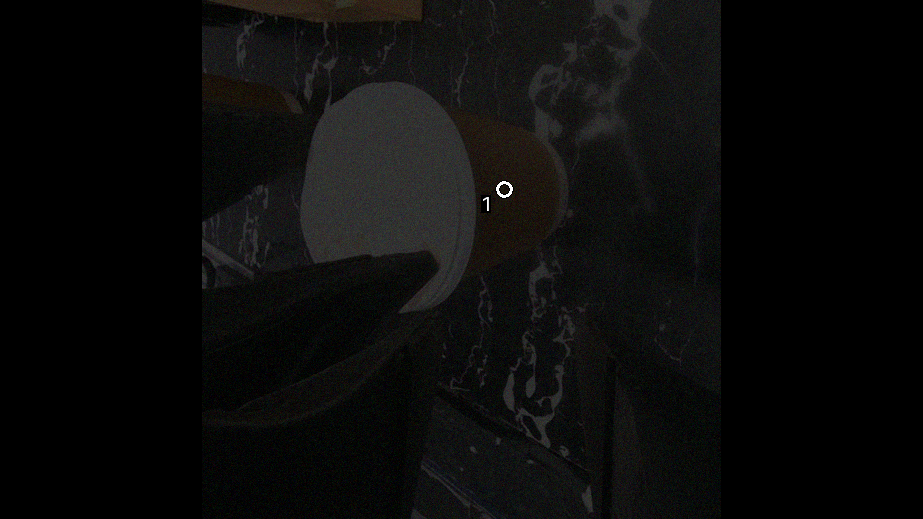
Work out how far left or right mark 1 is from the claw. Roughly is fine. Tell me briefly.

Roughly 2 mm to the left.

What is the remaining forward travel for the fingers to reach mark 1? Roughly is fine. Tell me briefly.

60 mm or so.

